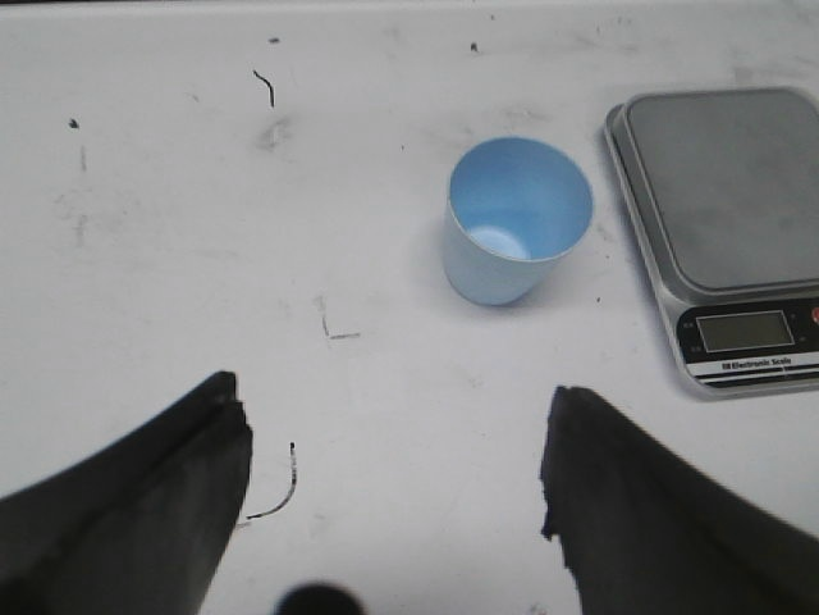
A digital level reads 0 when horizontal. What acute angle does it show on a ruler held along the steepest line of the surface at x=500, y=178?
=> 80°
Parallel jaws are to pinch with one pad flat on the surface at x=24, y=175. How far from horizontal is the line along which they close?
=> 90°
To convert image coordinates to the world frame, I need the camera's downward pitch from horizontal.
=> 67°
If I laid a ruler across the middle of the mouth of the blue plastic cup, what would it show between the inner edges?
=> 7 cm
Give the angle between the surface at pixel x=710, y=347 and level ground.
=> 2°
